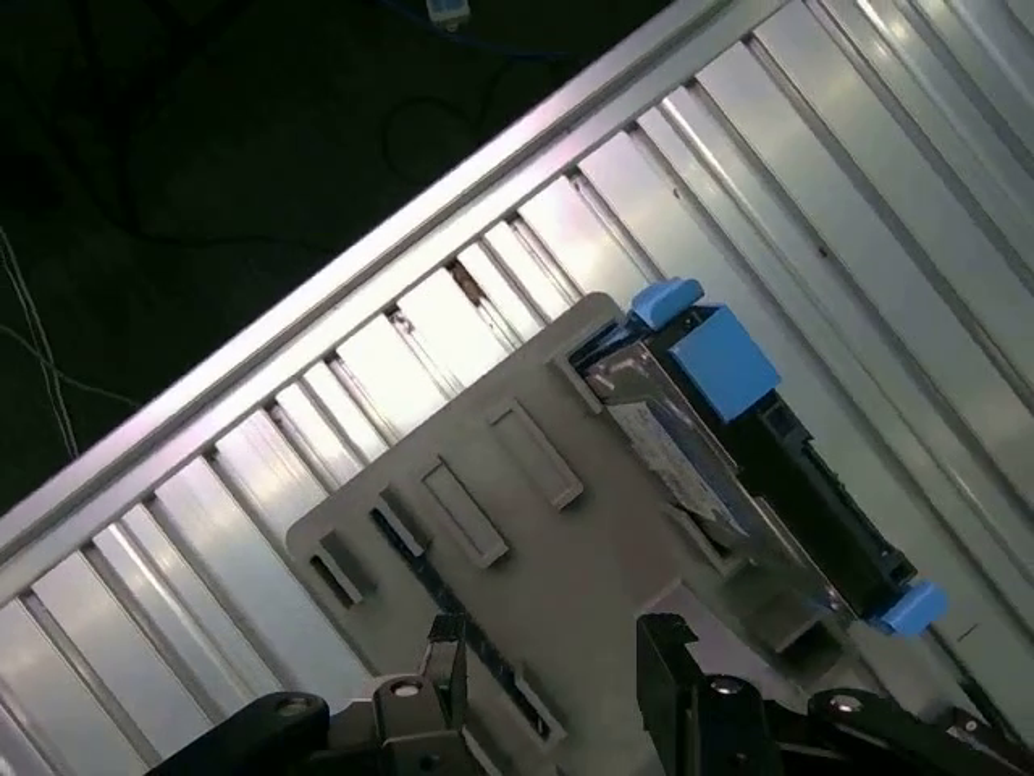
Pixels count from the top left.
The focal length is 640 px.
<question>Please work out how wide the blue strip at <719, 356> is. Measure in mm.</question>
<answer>I'd estimate 26 millimeters.</answer>
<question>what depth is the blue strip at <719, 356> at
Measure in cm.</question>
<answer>Approximately 17.5 centimeters.</answer>
